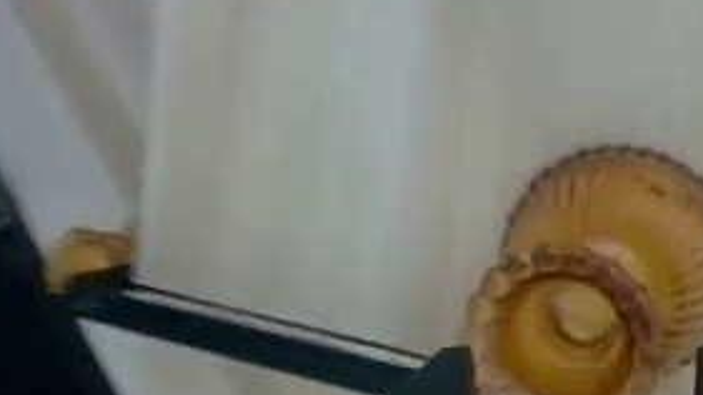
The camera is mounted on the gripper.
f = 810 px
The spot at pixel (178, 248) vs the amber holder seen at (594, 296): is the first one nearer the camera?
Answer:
No.
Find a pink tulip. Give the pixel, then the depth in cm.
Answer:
Not found.
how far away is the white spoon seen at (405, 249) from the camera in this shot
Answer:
Not in the image.
